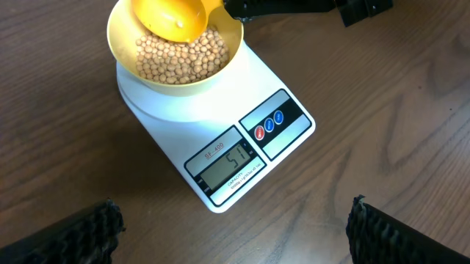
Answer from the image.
(1) Does the end effector need a leftward or rightward shift to align with the scale at pixel column 192, row 121?
Solution: Left
(2) What depth would a depth sensor at the camera report for the scale at pixel column 192, row 121? Roughly is fine.
Solution: 245 millimetres
